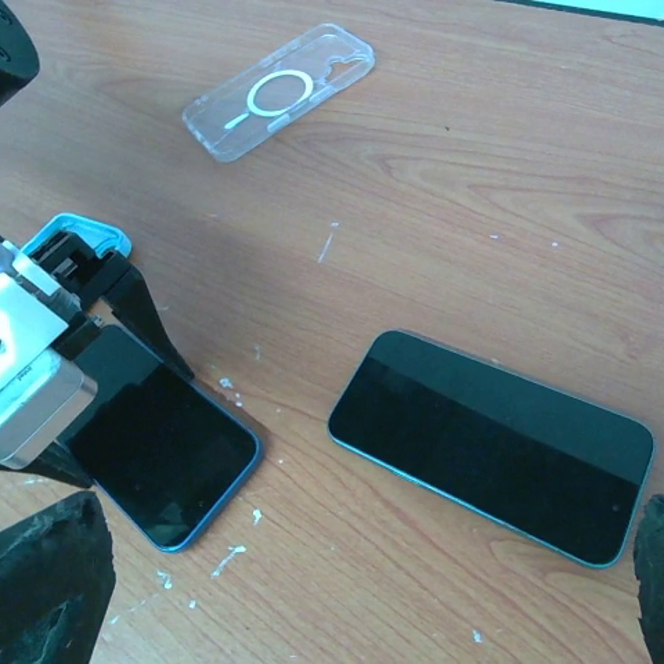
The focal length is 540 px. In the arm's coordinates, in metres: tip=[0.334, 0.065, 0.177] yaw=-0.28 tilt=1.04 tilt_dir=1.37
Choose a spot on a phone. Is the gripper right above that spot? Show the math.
Phone: at (534, 457)
Spot straight below the gripper: (426, 602)
Offset right in the image ≈ 0.054 m
Offset up in the image ≈ 0.059 m
Image right, in the arm's axes = (cos(yaw), sin(yaw)) = (cos(-0.28), sin(-0.28)) = (0.961, -0.276)
Image up, in the arm's axes = (-sin(yaw), cos(yaw)) = (0.276, 0.961)
Move = offset right × image right + offset up × image up = 0.054 × (0.961, -0.276) + 0.059 × (0.276, 0.961) = (0.068, 0.042) m
Target = tip + move = (0.334, 0.065) + (0.068, 0.042) = (0.402, 0.107) m
Length of the move = √(0.068² + 0.042²) = 0.080 m
Lined up (within 0.02 m)? 0.080 ≥ 0.02, so no
